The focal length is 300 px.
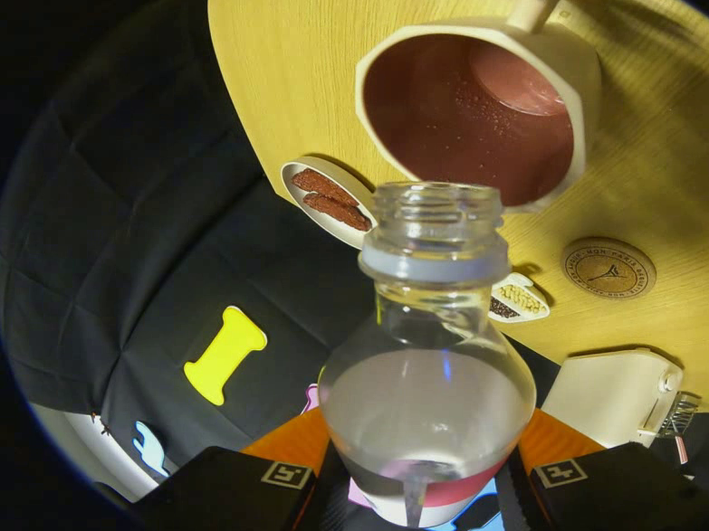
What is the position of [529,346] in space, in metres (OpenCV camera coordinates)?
(0.390, 0.216, 0.567)

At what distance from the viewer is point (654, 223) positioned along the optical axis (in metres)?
0.144

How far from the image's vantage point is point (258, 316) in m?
0.741

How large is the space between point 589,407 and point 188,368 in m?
0.947

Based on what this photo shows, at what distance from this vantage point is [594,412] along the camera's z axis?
0.240 metres

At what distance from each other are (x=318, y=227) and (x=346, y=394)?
75.1cm

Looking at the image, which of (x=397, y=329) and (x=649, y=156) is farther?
(x=649, y=156)

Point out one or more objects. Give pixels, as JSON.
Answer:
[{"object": "uncapped clear bottle", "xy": [427, 374]}, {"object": "cup", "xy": [583, 75]}]

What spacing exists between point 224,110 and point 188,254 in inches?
20.53

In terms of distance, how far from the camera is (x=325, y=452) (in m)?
0.086

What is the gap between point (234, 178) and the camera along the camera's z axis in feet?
2.833

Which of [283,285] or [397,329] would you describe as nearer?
[397,329]

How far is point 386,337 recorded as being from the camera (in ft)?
0.259

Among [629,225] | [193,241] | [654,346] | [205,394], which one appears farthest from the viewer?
[193,241]

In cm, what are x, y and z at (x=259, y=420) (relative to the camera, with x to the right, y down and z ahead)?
(-27.0, 43.7, 63.4)

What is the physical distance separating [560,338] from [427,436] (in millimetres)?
520

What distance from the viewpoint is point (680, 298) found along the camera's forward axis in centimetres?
16.2

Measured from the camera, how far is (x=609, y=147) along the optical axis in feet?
0.429
